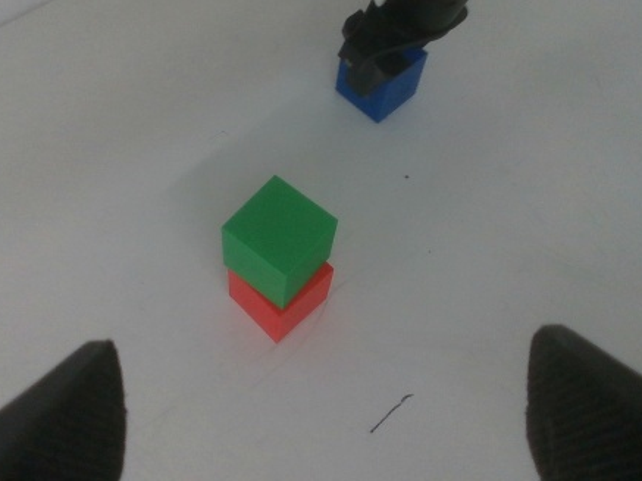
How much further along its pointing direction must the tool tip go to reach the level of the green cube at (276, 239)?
10 inches.
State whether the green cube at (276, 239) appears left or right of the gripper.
Left.
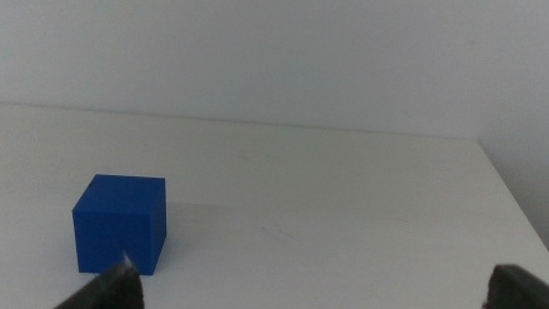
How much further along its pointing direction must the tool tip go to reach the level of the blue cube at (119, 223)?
9 inches.
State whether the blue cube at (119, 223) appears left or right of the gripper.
Left.
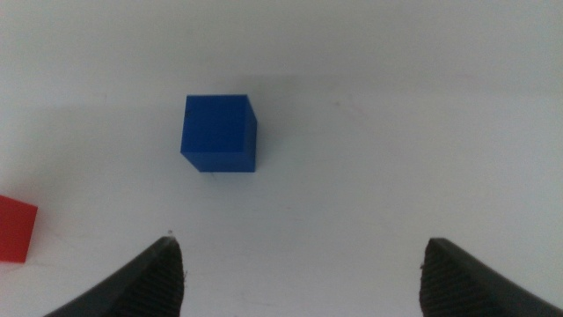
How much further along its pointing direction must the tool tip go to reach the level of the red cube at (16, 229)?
7 inches.
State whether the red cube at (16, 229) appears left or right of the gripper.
Left.
